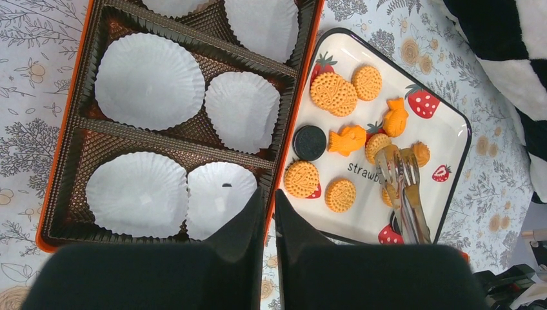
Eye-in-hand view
Q: If the left half of the photo were blacked out, could you still see the part of the white strawberry-print tray at x=437, y=125?
A: yes
Q: In an image editor, if I drag the gripper horizontally until it overlaps the white fluted paper liner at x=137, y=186, which direction, right or left, do I drag?
A: left
Q: In the picture, is moving to the white strawberry-print tray at x=437, y=125 from the centre a move away from or towards the left edge?
A: away from
